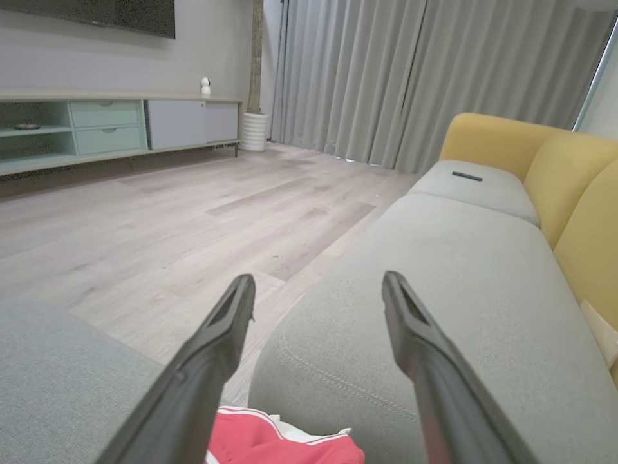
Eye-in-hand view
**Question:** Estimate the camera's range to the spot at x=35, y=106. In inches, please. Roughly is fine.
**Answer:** Looks like 68 in.

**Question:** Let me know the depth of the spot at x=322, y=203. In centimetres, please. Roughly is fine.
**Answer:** 216 cm, roughly.

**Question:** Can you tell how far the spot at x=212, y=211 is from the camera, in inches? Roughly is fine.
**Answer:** 71 in or so.

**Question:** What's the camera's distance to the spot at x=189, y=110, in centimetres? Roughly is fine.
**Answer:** Estimated at 243 cm.

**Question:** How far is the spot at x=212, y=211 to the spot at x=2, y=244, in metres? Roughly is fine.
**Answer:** Roughly 0.90 m in a straight line.

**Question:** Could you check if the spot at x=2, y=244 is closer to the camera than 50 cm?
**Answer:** No.

